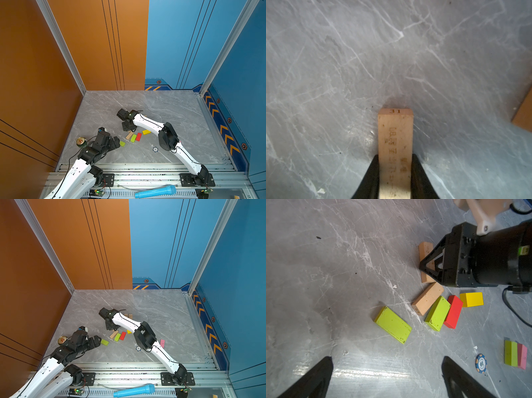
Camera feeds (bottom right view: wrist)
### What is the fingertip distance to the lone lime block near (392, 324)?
The distance separating the lone lime block near (392, 324) from the fingertips is 9.0 cm.

